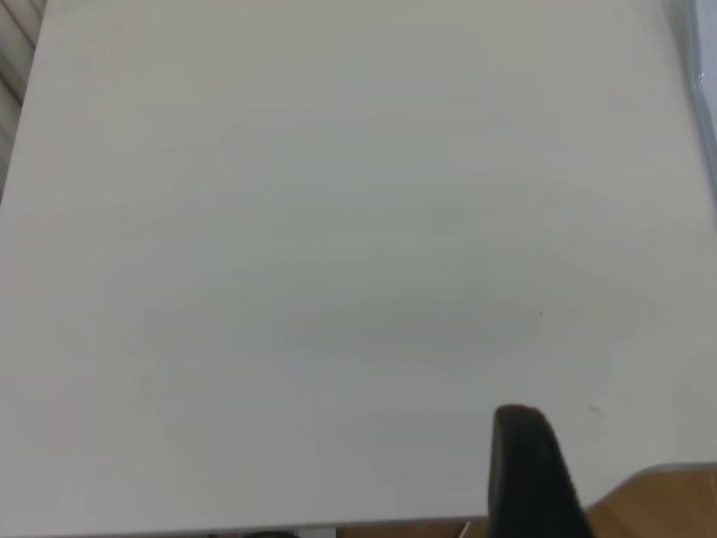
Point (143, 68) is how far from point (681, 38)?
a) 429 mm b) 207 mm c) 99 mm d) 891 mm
a
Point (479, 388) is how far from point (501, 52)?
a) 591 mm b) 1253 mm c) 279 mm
c
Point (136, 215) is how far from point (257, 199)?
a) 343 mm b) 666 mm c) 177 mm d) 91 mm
d
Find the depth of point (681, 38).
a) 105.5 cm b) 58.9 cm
b
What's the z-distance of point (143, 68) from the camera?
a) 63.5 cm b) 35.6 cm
a
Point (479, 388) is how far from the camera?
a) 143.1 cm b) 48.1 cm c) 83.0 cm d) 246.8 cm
b
